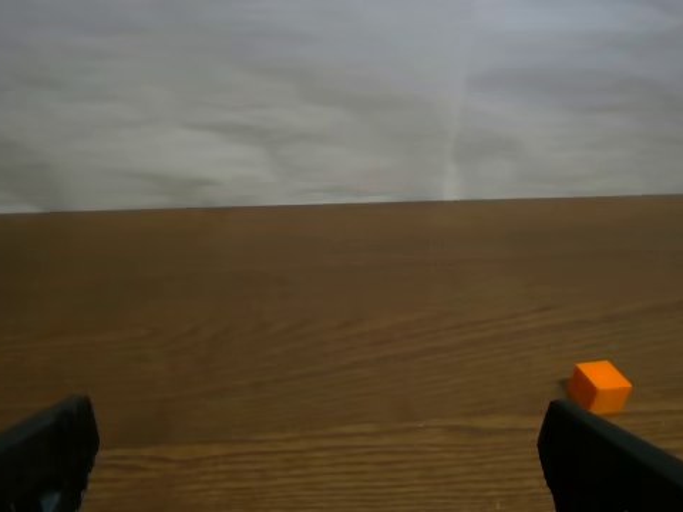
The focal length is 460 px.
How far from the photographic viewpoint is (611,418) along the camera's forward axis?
333 mm

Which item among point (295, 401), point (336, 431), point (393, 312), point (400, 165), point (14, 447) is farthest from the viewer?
point (400, 165)

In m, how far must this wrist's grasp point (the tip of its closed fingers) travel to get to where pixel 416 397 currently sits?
0.26

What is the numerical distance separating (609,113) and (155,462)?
687 mm

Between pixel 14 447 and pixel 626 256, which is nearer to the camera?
pixel 14 447

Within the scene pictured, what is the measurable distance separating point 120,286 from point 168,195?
200 millimetres

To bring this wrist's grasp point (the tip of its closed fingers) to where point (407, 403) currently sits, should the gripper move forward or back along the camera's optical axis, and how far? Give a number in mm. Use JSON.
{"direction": "forward", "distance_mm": 237}

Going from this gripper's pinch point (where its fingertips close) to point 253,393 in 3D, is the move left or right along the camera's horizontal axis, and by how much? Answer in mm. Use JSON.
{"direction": "left", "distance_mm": 59}

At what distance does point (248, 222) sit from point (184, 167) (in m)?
0.11

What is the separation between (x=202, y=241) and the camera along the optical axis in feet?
1.73

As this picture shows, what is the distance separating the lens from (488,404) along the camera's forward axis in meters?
0.34

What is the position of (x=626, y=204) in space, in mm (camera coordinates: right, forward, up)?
(414, 691, 76)

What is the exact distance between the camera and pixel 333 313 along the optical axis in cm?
42.4

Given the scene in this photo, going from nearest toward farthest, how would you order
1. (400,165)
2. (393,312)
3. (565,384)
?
(565,384)
(393,312)
(400,165)

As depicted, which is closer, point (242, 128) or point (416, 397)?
point (416, 397)

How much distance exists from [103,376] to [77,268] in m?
0.18

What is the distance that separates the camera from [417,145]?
0.63 meters

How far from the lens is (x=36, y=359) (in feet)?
1.14

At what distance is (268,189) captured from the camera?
62.5 cm

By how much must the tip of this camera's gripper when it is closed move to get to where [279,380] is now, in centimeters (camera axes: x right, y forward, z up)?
(-4.1, 24.8, -5.8)

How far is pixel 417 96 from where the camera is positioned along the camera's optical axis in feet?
1.95

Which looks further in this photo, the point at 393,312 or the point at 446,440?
the point at 393,312

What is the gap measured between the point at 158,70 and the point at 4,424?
1.328 ft

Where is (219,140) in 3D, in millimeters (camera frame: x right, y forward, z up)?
(-156, 580, 148)

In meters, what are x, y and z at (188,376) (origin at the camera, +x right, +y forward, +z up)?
(-0.116, 0.343, -0.091)

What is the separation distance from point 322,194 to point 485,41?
0.912ft

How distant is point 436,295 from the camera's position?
1.510 ft
